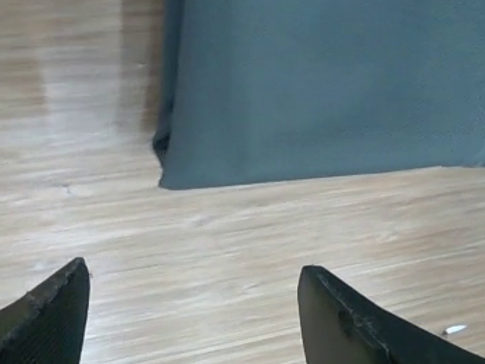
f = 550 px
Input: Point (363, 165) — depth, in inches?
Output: 7.9
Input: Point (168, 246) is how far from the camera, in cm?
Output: 23.1
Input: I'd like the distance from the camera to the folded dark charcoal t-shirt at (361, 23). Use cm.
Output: 17.4
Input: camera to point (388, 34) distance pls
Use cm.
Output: 18.0
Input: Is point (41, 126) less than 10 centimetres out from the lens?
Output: no
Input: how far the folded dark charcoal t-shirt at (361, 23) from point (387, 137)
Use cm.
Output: 4.4
